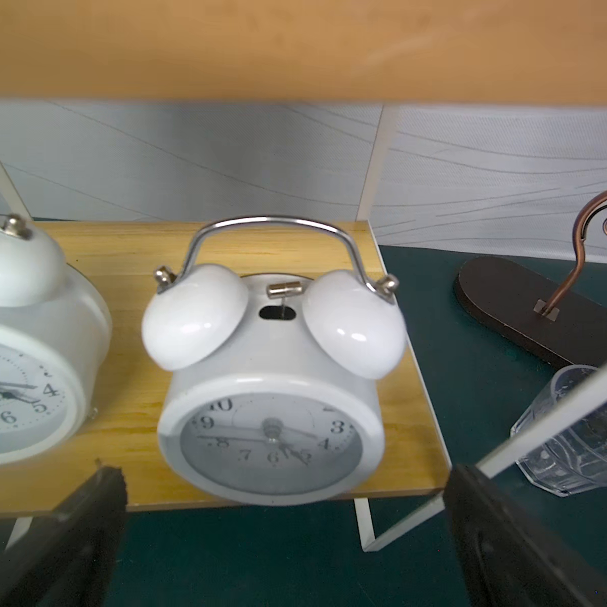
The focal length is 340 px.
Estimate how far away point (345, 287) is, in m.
0.104
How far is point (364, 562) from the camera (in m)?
0.281
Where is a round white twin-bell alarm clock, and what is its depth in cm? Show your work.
Position in the image: (275, 348)
Edges: (142, 333), (374, 381)
Span in the image = √((374 - 142)² + (381 - 333)²) = 237 px
Actual span ≈ 7.3 cm
Distance from the camera = focal length × actual span / span in the image = 340 × 7.3 / 237 = 10.5 cm
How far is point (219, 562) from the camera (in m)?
0.277
